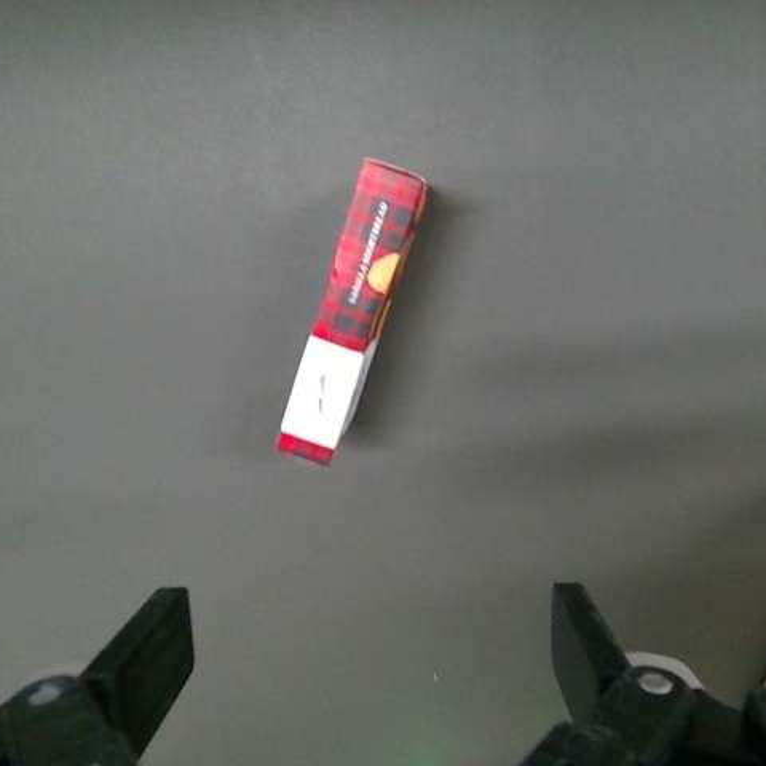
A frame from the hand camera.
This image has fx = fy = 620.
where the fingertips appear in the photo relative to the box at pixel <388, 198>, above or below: below
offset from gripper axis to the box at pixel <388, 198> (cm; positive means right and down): [-0.2, -13.4]
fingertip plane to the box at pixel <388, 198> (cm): 25.5
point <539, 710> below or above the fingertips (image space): below
